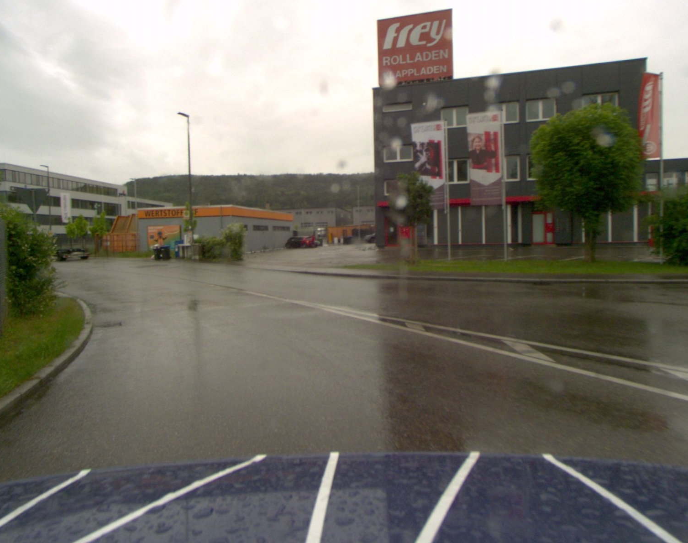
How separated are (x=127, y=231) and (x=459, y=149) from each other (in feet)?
143

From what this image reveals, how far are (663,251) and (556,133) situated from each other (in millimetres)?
5711

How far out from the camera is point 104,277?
20080 millimetres

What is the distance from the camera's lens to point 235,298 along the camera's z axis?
12.1m

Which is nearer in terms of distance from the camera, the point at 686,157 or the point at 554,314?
the point at 554,314

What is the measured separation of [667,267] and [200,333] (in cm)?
1615

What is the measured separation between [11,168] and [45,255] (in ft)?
250

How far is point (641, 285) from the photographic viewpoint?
37.6ft

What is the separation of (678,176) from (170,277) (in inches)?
2013

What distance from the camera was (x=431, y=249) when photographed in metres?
29.8

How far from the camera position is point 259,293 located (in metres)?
12.9

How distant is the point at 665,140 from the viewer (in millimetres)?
14998

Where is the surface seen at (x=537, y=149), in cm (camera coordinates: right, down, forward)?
(756, -479, 1615)

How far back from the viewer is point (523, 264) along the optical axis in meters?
17.5

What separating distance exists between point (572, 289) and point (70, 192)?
78.9m

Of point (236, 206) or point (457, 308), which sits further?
point (236, 206)

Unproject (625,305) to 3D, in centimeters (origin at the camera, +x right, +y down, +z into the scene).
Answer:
(608, 71, 917)

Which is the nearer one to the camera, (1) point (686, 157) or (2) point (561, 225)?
(2) point (561, 225)

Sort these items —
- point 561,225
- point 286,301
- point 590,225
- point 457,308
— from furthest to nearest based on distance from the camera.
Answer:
1. point 561,225
2. point 590,225
3. point 286,301
4. point 457,308

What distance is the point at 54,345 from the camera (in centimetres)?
668

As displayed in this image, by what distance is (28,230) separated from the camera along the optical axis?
8.78 m

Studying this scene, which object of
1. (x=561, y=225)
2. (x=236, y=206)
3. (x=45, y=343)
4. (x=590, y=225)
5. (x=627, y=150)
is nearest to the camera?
(x=45, y=343)

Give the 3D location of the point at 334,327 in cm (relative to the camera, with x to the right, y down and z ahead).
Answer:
(-19, 104, 790)
